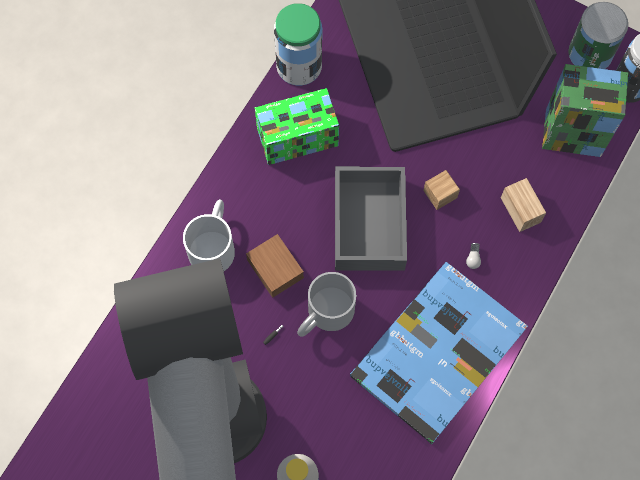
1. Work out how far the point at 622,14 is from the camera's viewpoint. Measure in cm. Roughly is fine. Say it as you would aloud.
One hundred eighty-six centimetres.
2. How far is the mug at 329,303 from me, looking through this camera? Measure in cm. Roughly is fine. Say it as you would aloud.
One hundred eighty-one centimetres.
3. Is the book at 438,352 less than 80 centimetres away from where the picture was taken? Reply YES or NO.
NO.
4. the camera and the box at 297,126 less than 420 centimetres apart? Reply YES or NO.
YES.
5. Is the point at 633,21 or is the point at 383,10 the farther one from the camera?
The point at 633,21.
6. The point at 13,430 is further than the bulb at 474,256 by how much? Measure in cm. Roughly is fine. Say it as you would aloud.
Eighty-eight centimetres.
